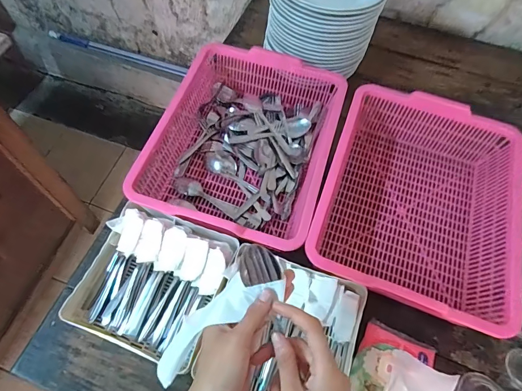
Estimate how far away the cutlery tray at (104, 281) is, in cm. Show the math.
Edge pixels: (178, 218), (120, 346)
True size ≈ 22.8 cm
Size in pixels = √((178 - 120)² + (346 - 218)²) = 141 px
Focal length ≈ 360 px
Depth = focal length × true size / size in pixels = 360 × 22.8 / 141 = 58.2 cm
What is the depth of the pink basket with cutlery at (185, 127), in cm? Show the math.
Edge pixels: (132, 165), (311, 224)
True size ≈ 36.9 cm
Size in pixels = √((311 - 132)² + (224 - 165)²) = 188 px
Depth = focal length × true size / size in pixels = 360 × 36.9 / 188 = 70.7 cm
